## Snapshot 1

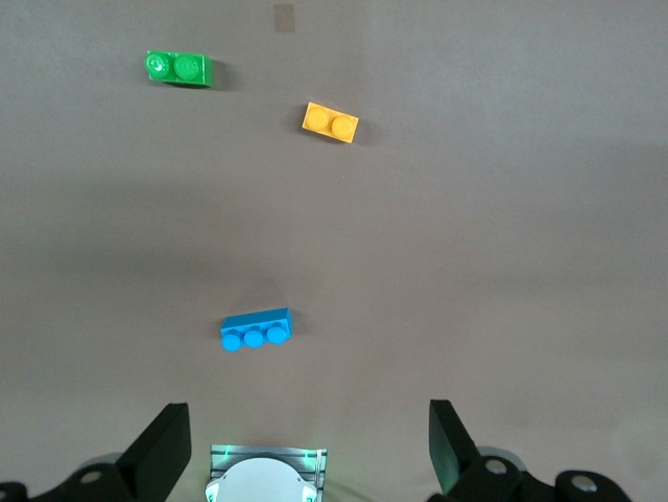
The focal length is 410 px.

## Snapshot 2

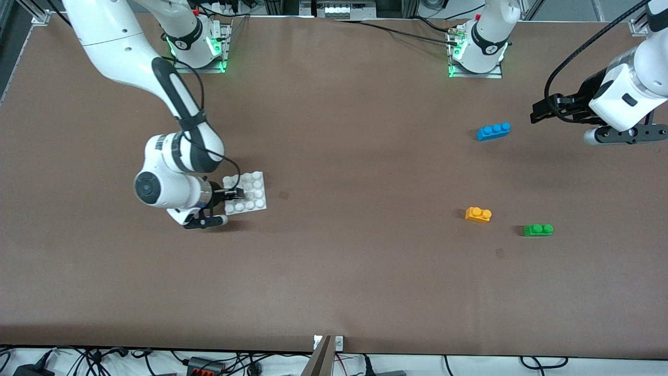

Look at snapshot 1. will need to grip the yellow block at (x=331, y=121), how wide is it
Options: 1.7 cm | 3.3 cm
3.3 cm

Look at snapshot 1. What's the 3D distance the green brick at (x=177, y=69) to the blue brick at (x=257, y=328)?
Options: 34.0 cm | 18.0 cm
34.0 cm

